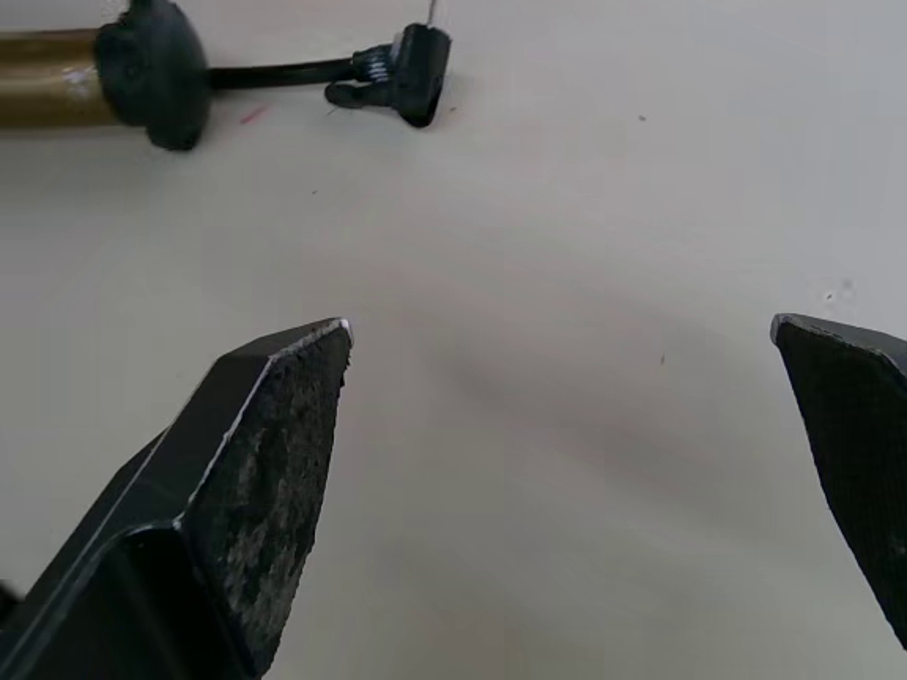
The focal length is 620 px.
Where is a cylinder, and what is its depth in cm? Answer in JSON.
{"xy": [51, 85], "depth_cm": 17.8}
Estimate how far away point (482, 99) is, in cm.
22.2
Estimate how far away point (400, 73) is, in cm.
19.6
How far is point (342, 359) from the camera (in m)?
0.098
